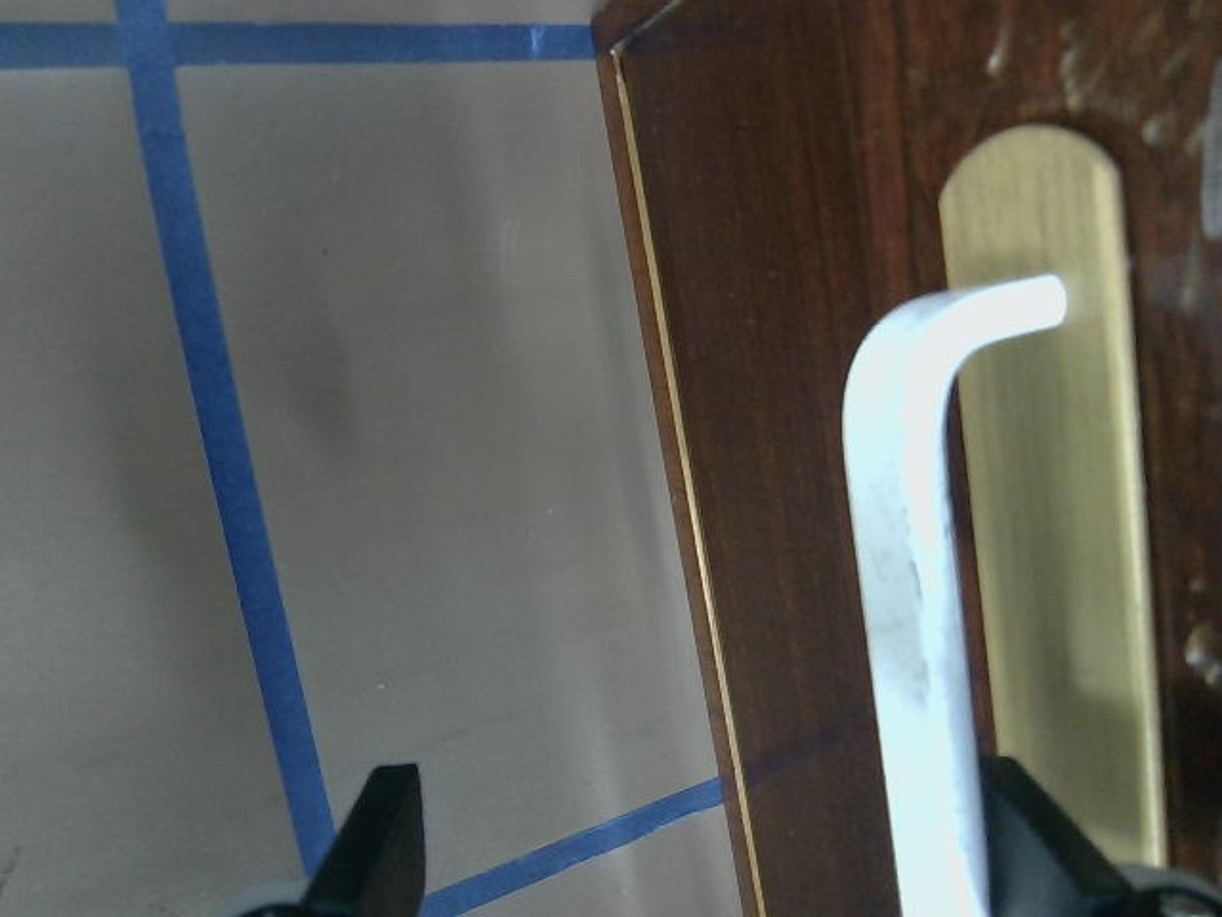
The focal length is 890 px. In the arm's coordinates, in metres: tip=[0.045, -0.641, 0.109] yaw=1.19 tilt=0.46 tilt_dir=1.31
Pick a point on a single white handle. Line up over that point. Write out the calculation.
Single white handle: at (915, 575)
Where the gripper would land: (495, 640)
Offset right in the picture ≈ 0.017 m
Offset up in the picture ≈ 0.042 m
Picture right, in the arm's axes = (cos(yaw), sin(yaw)) = (cos(1.19), sin(1.19)) = (0.372, 0.928)
Picture up, in the arm's axes = (-sin(yaw), cos(yaw)) = (-0.928, 0.372)
Move = offset right × picture right + offset up × picture up = 0.017 × (0.372, 0.928) + 0.042 × (-0.928, 0.372) = (-0.033, 0.031) m
Goal = tip + move = (0.045, -0.641) + (-0.033, 0.031) = (0.012, -0.610) m
Length of the move = √((-0.033)² + 0.031²) = 0.045 m
Lined up to begin with (within 0.02 m)? 0.045 ≥ 0.02, so no
